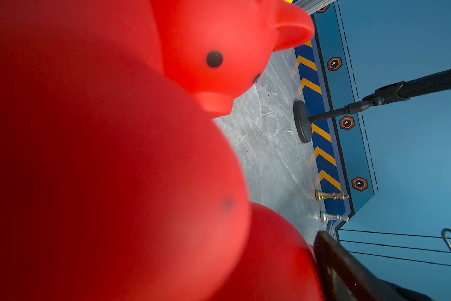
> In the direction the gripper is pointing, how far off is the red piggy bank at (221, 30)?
2.1 centimeters
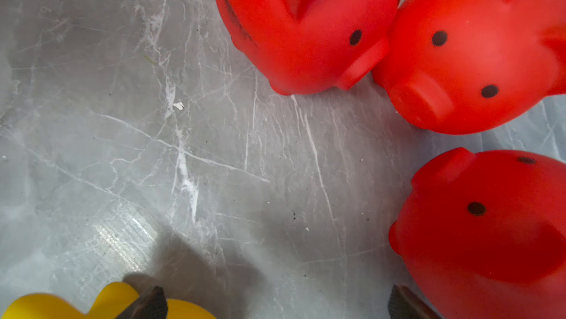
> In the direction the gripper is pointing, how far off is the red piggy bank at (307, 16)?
6.7 centimeters
